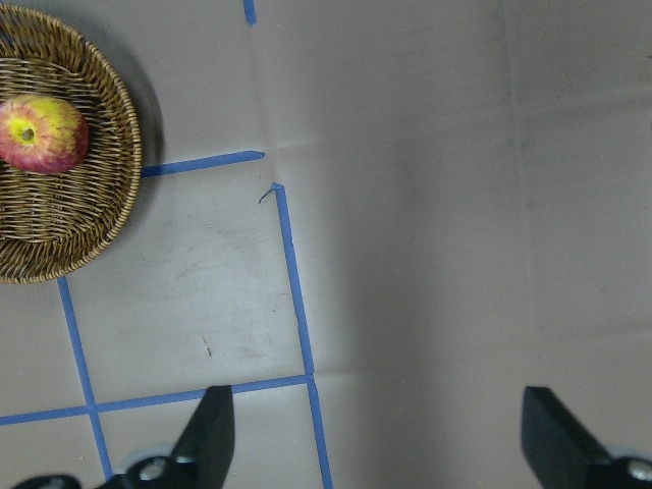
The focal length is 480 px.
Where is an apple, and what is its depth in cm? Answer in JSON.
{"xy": [44, 131], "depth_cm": 39.9}
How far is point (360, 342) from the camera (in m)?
0.492
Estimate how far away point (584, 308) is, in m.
0.484
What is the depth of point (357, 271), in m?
0.480
